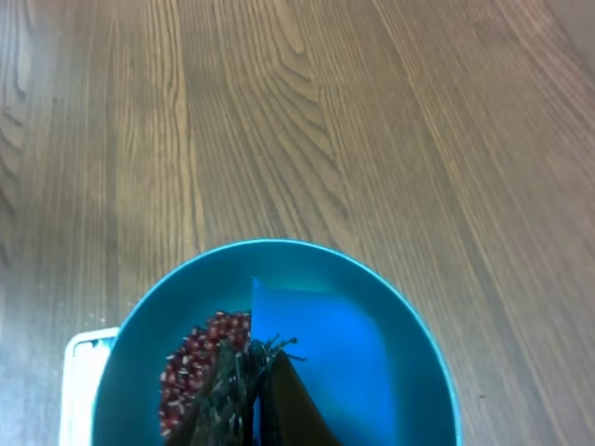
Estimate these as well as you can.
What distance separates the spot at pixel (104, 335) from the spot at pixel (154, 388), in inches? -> roughly 2.9 in
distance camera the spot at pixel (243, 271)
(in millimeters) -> roughly 234 mm
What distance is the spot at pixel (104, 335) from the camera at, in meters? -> roughly 0.275 m
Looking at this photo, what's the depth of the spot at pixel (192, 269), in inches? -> roughly 8.4 in
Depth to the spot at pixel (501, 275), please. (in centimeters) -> roughly 31.2 cm
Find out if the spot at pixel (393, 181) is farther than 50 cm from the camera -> no
